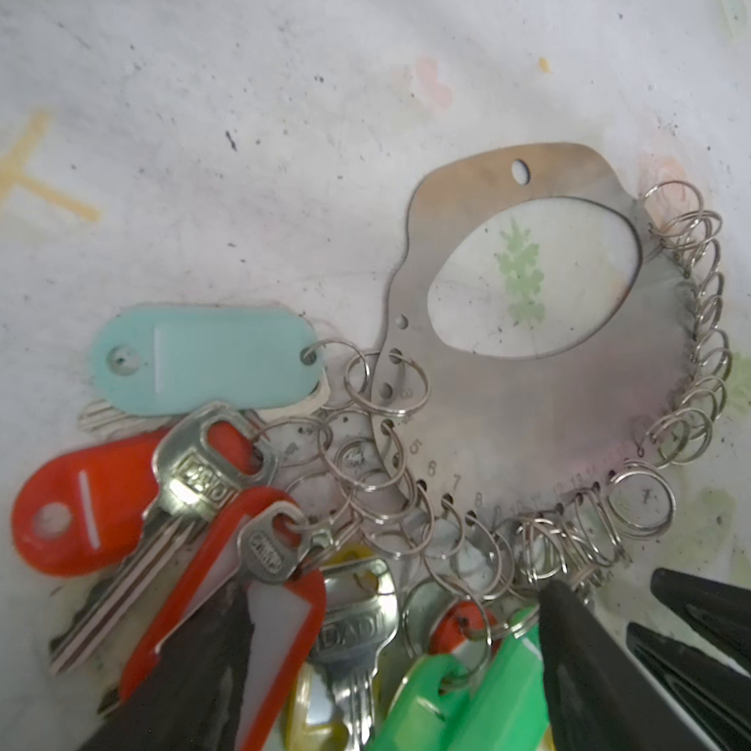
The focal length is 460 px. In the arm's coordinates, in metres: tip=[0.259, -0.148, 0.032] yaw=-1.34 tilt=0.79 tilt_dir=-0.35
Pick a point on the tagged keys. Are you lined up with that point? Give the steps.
Tagged keys: at (282, 636)
Where the gripper would land if lowered vertically: (349, 586)
Error right in the picture ~ -0.018 m
Error up in the picture ~ -0.005 m
Picture right, in the arm's axes = (cos(yaw), sin(yaw)) = (cos(-1.34), sin(-1.34)) = (0.229, -0.973)
Picture up, in the arm's axes = (-sin(yaw), cos(yaw)) = (0.973, 0.229)
Move = error right * picture right + error up * picture up = -0.018 * (0.229, -0.973) + (-0.005) * (0.973, 0.229) = (-0.009, 0.016) m
Target = tip + move = (0.259, -0.148) + (-0.009, 0.016) = (0.250, -0.132) m
Distance to move = sqrt((-0.009)**2 + 0.016**2) = 0.018 m
Lined up (within 0.02 m)? 0.018 < 0.02, so yes
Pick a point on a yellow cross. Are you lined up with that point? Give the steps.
Yellow cross: at (1, 178)
Where the gripper would land if lowered vertically: (349, 586)
Error right in the picture ~ -0.075 m
Error up in the picture ~ 0.082 m
Picture right, in the arm's axes = (cos(yaw), sin(yaw)) = (cos(-1.34), sin(-1.34)) = (0.229, -0.973)
Picture up, in the arm's axes = (-sin(yaw), cos(yaw)) = (0.973, 0.229)
Move = error right * picture right + error up * picture up = -0.075 * (0.229, -0.973) + 0.082 * (0.973, 0.229) = (0.063, 0.092) m
Target = tip + move = (0.259, -0.148) + (0.063, 0.092) = (0.322, -0.056) m
Distance to move = sqrt(0.063**2 + 0.092**2) = 0.112 m
Lined up (within 0.02 m)? 0.112 >= 0.02, so no
